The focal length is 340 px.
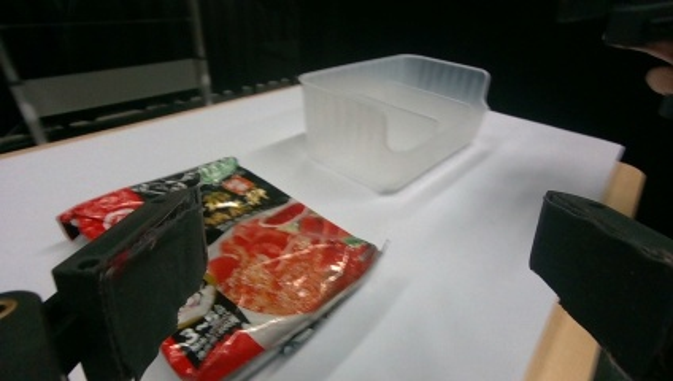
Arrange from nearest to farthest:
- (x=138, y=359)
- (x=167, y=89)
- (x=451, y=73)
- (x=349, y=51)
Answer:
1. (x=138, y=359)
2. (x=451, y=73)
3. (x=349, y=51)
4. (x=167, y=89)

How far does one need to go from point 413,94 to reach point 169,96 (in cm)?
212.8

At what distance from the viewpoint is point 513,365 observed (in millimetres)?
205

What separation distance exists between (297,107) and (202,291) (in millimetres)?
411

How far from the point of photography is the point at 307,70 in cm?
168.6

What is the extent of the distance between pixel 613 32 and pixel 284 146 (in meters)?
0.33

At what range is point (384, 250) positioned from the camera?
0.931 feet

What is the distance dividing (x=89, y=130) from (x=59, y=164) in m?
1.93

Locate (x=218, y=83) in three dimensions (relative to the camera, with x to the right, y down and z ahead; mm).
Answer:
(-823, -753, 2419)

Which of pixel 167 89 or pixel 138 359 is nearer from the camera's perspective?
pixel 138 359

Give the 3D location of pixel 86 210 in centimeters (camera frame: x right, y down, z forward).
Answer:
(-18.4, 1.5, 25.2)

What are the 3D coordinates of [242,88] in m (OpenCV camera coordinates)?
(-0.690, -0.758, 2.551)

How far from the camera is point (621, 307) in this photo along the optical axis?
0.07m

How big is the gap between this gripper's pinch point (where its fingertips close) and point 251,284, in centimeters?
11.0

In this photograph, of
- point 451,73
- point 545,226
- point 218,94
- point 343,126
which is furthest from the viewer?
point 218,94

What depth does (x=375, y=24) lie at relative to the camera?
1425 mm

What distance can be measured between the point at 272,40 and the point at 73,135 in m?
1.22

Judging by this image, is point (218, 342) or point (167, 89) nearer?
point (218, 342)

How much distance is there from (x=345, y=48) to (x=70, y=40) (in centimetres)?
122.8

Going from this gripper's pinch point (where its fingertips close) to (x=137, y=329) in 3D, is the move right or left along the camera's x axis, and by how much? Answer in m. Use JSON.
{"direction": "left", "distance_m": 0.047}

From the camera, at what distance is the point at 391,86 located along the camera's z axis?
1.595 ft

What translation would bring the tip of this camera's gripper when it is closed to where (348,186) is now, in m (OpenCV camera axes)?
(0.003, -0.010, 0.251)

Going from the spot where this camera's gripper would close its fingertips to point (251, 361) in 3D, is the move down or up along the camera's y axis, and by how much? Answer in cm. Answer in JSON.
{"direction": "down", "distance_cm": 7.8}

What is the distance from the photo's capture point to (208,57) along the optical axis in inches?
90.94

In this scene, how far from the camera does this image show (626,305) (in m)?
0.07

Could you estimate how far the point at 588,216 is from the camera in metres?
0.07
